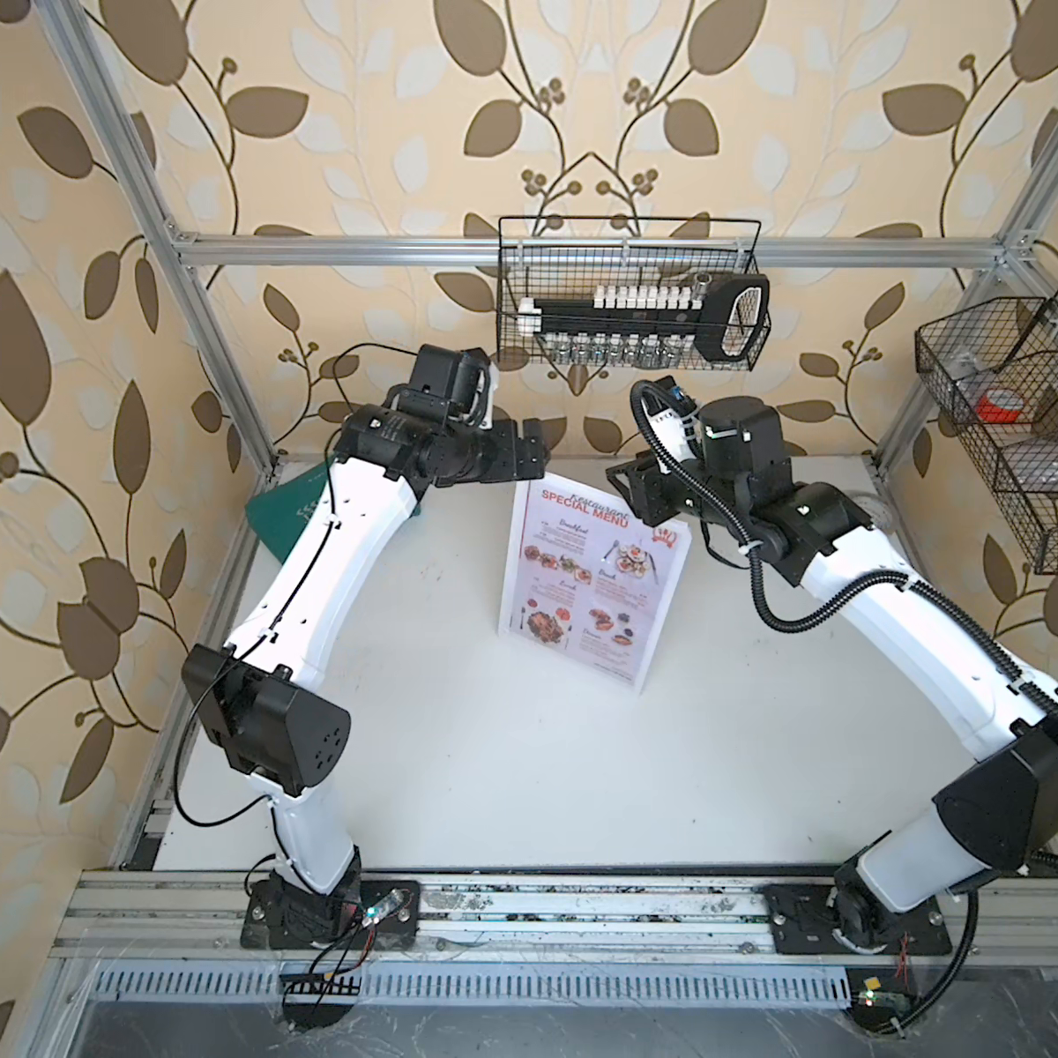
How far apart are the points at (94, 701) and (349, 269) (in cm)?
68.2
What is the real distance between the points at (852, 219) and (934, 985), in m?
0.95
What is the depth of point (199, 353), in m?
1.05
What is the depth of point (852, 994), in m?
0.71
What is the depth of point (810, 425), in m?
1.18
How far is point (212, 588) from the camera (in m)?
1.11
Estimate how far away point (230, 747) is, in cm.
50.5
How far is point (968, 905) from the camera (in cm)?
70.8
